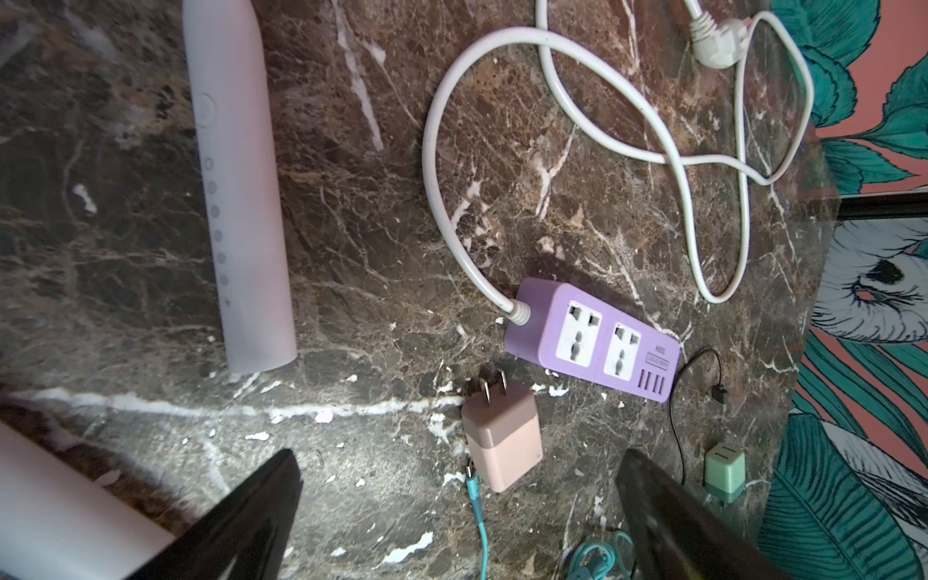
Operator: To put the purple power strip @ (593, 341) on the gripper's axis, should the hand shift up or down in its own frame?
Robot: down
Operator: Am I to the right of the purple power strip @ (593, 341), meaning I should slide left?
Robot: No
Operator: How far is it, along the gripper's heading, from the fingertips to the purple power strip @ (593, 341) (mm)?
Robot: 108
